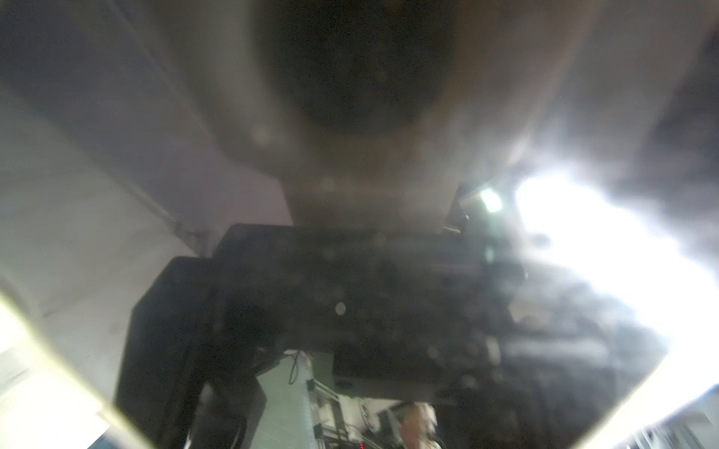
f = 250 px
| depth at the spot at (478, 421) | 6.6 cm |
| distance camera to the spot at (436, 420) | 7.1 cm |
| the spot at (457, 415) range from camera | 6.7 cm |
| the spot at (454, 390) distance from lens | 7.3 cm |
